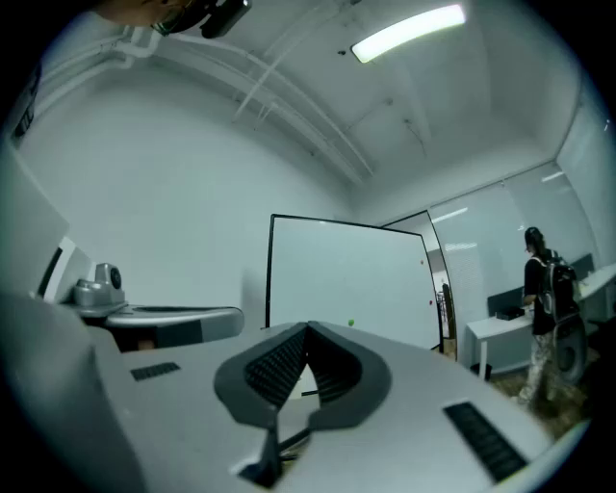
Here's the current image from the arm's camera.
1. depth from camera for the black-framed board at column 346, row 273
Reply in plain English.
Measured from the camera, the black-framed board at column 346, row 273 is 750 millimeters away.
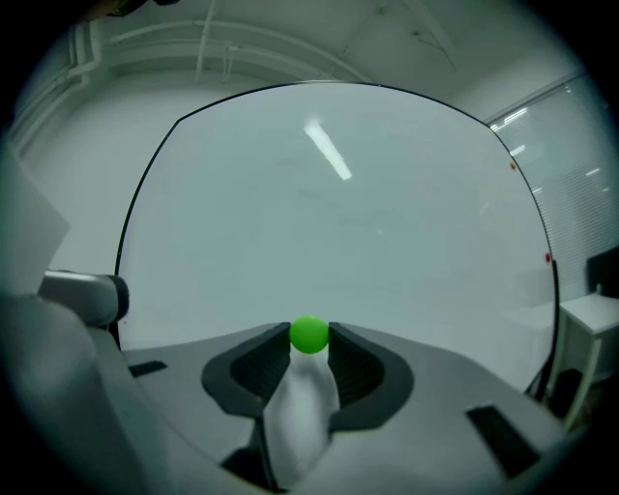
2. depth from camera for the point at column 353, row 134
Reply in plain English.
Measured from the camera, the point at column 353, row 134 is 194 millimeters away.
